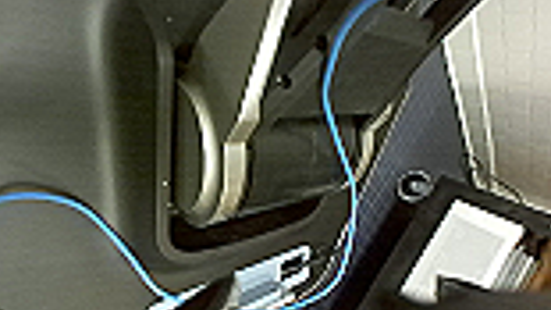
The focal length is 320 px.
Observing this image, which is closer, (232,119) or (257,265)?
(232,119)

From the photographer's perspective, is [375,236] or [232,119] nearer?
[232,119]

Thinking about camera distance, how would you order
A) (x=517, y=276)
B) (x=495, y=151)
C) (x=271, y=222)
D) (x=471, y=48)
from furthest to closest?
(x=495, y=151)
(x=471, y=48)
(x=517, y=276)
(x=271, y=222)

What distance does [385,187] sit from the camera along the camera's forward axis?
126.5cm

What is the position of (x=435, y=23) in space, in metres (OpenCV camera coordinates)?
(0.120, -0.099, 0.240)

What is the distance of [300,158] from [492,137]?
1741 mm

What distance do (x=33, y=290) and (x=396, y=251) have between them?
3.583 feet

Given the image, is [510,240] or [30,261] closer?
[30,261]

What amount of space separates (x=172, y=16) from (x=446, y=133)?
4.947 ft

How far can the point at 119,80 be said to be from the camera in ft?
0.799

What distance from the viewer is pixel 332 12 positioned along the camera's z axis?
0.189m

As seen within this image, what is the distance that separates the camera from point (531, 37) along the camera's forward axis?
1.065 metres

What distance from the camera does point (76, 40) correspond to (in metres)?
0.231

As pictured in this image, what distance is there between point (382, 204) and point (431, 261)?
0.297 metres

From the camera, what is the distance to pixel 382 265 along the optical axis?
1.443 metres

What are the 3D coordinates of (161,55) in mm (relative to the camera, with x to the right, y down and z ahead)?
(-79, -70, 226)

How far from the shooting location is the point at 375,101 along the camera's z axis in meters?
0.264

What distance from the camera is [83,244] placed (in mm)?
253

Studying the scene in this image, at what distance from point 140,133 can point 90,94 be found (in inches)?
1.79

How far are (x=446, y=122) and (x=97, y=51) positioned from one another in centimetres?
154.2

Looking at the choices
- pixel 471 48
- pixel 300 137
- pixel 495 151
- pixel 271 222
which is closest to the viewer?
pixel 300 137

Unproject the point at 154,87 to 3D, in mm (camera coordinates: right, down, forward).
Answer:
(-87, -49, 232)

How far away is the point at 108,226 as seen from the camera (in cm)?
26.3
